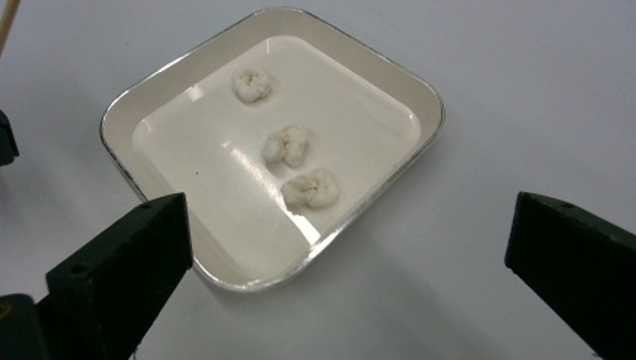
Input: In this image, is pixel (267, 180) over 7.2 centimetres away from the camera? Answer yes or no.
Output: Yes.
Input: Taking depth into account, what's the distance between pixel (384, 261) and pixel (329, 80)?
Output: Approx. 11.8 centimetres.
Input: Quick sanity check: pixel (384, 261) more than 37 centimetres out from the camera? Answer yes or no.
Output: No.
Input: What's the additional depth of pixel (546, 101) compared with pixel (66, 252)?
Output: Approx. 3.1 centimetres.
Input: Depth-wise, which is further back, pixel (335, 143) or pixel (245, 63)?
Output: Pixel (245, 63).
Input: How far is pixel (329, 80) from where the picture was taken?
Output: Approx. 20.6 centimetres.
